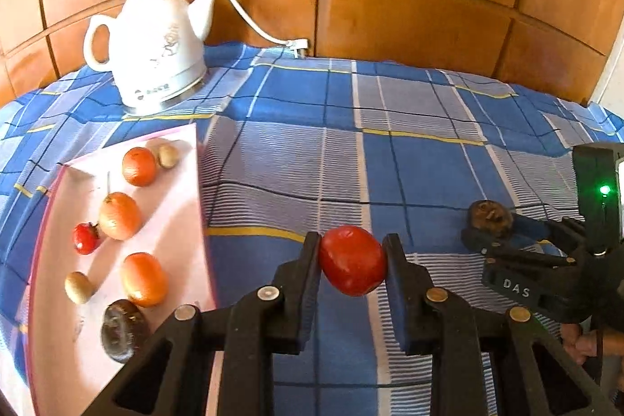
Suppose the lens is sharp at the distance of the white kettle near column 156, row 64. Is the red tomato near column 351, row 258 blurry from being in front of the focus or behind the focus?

in front of the focus

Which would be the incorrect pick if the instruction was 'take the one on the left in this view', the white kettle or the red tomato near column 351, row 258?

the red tomato

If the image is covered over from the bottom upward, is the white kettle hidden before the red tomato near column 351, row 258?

no

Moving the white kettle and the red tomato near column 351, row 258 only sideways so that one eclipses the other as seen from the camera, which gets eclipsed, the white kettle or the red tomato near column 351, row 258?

the white kettle

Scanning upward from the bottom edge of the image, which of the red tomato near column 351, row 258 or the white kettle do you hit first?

the red tomato

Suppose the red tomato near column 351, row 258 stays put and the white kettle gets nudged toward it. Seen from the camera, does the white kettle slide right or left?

right

